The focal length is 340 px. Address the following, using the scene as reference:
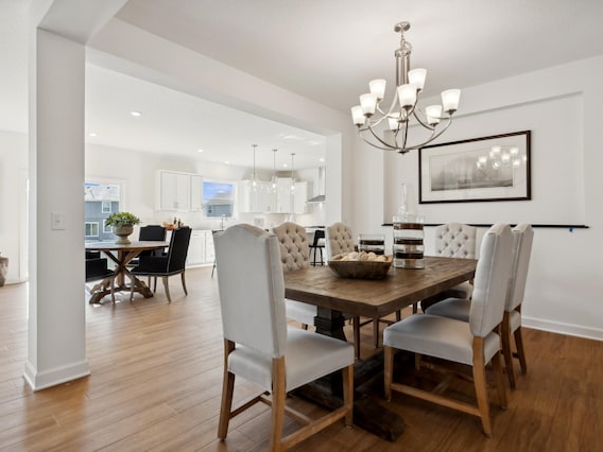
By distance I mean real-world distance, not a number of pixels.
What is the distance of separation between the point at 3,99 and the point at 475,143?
5398 mm

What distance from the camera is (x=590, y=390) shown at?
2164 millimetres

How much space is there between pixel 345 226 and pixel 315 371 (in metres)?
1.88

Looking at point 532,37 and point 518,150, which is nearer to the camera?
point 532,37

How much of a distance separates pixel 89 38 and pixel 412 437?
2993mm

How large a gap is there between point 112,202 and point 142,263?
2.89 m

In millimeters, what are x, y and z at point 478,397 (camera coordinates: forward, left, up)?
(1703, -852, -829)

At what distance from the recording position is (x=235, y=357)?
5.26 feet

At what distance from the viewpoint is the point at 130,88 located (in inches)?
141

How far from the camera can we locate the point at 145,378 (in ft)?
7.39

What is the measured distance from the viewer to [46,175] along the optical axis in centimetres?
208

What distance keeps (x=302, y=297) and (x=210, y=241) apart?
6512mm

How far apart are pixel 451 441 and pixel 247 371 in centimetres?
102

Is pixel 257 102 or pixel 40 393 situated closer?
pixel 40 393

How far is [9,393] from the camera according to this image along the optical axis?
2.02 metres

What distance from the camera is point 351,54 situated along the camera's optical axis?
9.83ft

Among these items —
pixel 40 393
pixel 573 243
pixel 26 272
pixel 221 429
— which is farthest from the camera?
pixel 26 272

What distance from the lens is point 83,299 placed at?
225 cm

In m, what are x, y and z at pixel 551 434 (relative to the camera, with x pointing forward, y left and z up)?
(1.72, -1.21, -1.01)

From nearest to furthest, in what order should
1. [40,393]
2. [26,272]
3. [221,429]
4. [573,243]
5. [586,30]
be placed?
[221,429] → [40,393] → [586,30] → [573,243] → [26,272]

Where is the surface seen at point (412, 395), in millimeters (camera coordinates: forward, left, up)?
(1869, -591, -906)

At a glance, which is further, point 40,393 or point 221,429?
point 40,393

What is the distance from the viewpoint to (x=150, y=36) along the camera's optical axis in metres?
2.58
